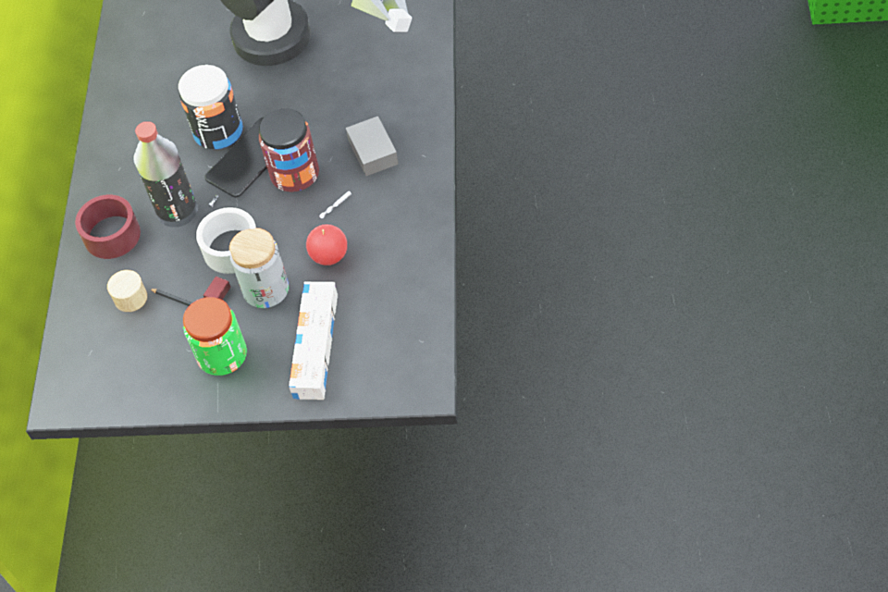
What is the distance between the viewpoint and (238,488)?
287.5cm

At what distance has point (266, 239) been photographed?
2145 mm

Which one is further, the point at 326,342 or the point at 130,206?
the point at 130,206

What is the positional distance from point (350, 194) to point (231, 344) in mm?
354

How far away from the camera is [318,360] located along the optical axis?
2.122 metres

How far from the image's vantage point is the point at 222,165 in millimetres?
2374

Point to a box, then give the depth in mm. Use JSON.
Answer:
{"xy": [314, 340], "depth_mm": 2141}

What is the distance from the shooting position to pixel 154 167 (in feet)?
7.218

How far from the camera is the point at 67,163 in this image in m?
2.966

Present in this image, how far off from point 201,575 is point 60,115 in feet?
3.173

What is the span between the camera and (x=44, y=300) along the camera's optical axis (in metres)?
2.799

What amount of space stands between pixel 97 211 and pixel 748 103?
1.620 m

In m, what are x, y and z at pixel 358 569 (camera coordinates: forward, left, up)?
(2.762, 0.163, -0.520)

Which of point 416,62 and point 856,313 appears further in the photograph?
point 856,313

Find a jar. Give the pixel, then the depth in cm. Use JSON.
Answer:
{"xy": [214, 336], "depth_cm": 207.5}

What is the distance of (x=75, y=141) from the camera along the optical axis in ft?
9.927

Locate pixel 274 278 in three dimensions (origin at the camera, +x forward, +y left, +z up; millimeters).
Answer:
(2170, 254, 26)

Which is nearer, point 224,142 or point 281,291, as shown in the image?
point 281,291

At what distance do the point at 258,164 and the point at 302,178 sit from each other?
0.326ft
